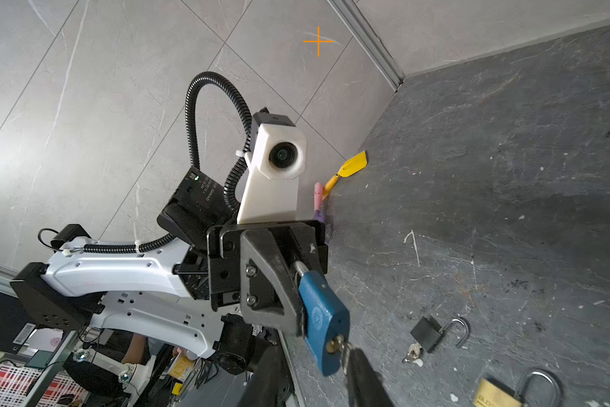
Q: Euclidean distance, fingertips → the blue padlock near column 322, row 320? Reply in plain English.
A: 1.1 in.
